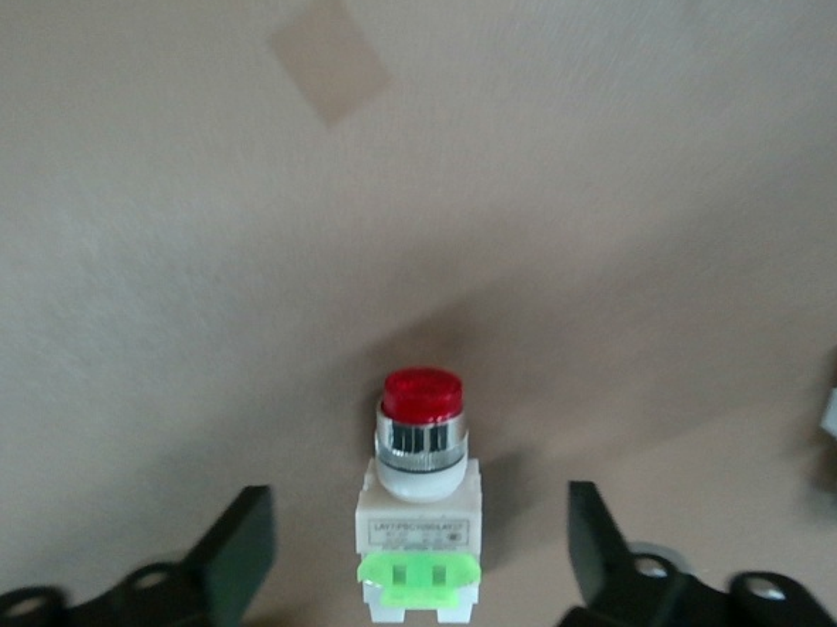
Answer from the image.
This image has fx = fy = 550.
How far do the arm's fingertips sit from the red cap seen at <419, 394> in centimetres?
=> 3.5 centimeters.
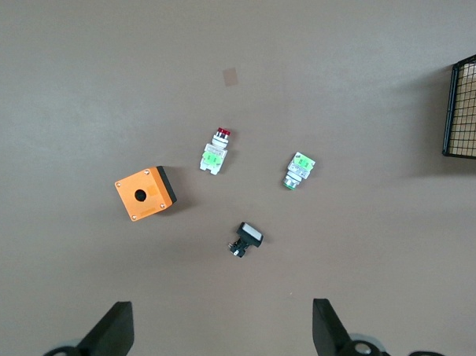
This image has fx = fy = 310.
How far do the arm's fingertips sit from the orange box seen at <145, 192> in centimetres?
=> 40.5 centimeters.
